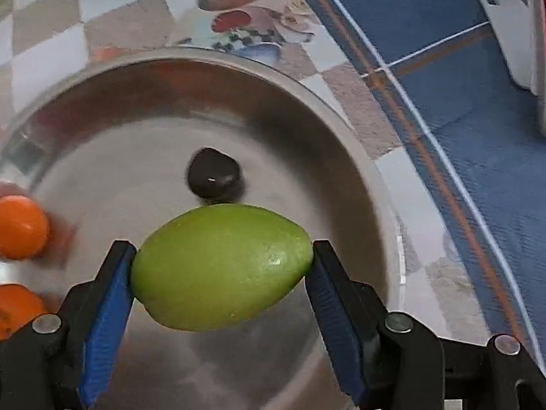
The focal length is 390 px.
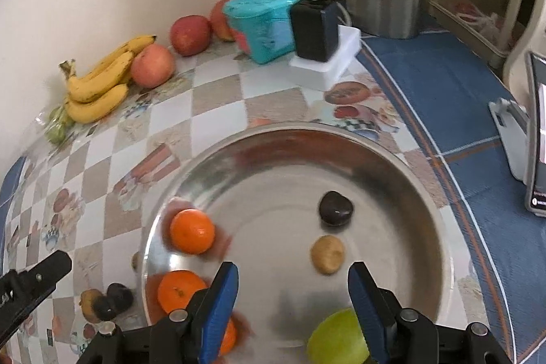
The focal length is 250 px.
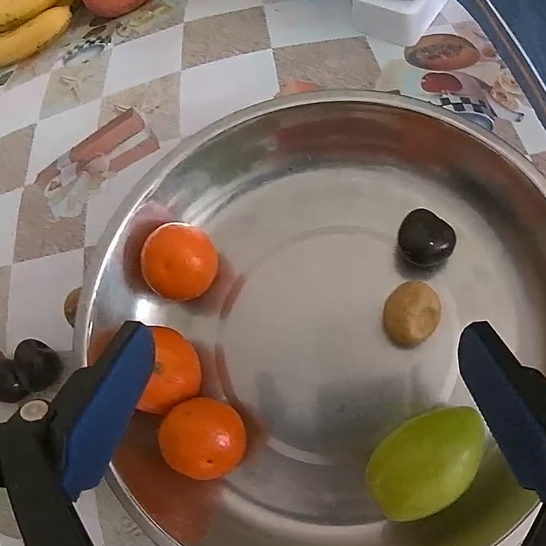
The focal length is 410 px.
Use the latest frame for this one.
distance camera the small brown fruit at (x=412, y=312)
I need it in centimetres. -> The camera is 15.9 cm from the small brown fruit at (x=412, y=312).
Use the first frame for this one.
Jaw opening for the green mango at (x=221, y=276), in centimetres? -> It measures about 3.6 cm.
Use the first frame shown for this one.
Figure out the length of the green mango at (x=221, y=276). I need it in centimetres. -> About 5.2 cm, I think.
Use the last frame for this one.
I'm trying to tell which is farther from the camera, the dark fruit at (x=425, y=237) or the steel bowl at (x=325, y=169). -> Probably the steel bowl.
